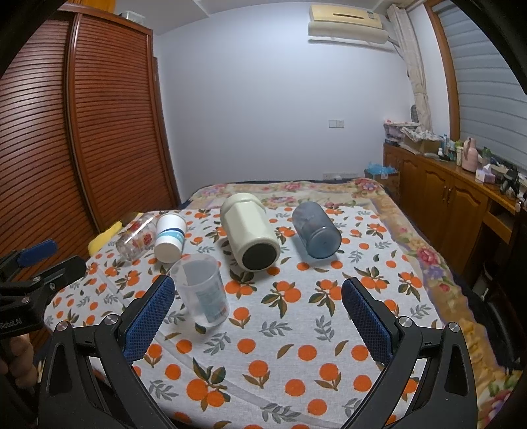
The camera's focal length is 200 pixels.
(1) Which side of the white paper cup at (170, 238) is the midpoint between the white paper cup at (170, 238) and the cream jar at (250, 236), left or right?
Solution: right
(2) To help a person at the camera spot the white paper cup at (170, 238), should I tell them it's right or left of the blue tumbler at (316, 234)?
Solution: left
